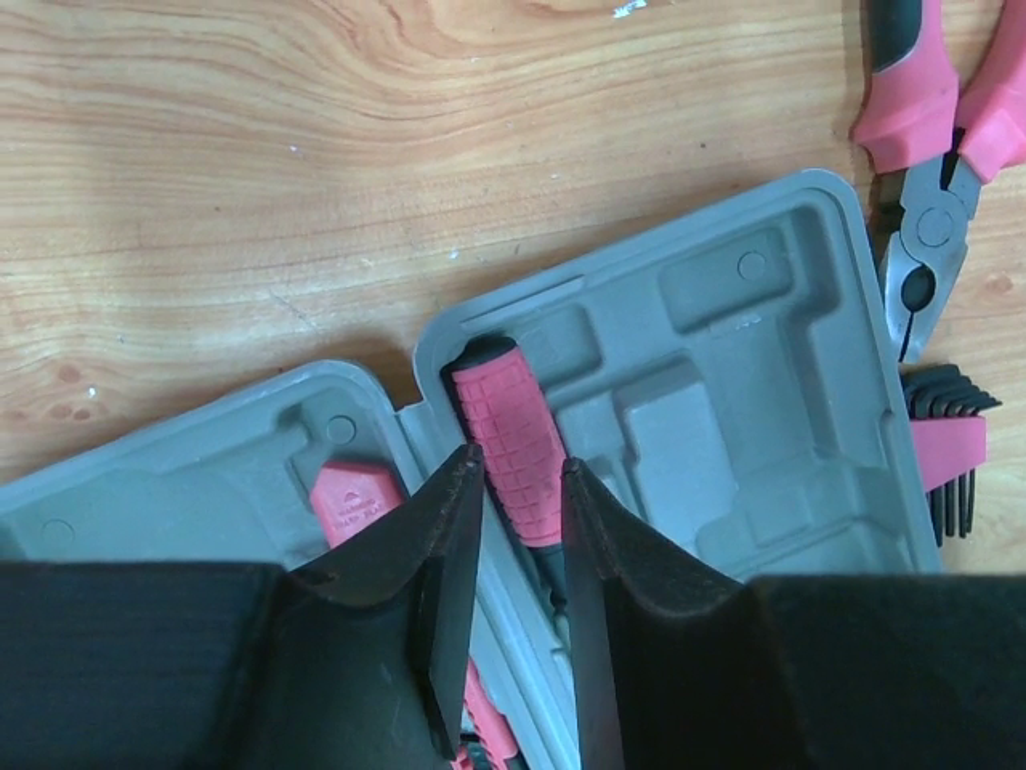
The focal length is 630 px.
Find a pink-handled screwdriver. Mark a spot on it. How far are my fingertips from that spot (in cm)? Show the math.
Where the fingertips would meet: at (519, 468), depth ≈ 14.9 cm
Pink-handled screwdriver: at (504, 408), depth ≈ 15.8 cm
Forward = object depth - fingertip depth = 15.8 - 14.9 = 0.9 cm
Right of the fingertips ≈ -0.4 cm
Down from the fingertips ≈ -1.4 cm
Straight-line distance = √(forward² + right² + down²) = √(0.9² + (-0.4)² + (-1.4)²) = 1.7 cm
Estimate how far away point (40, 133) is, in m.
0.154
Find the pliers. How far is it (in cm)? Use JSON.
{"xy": [935, 145], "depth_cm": 16.5}
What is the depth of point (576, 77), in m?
0.167
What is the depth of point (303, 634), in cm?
4.3
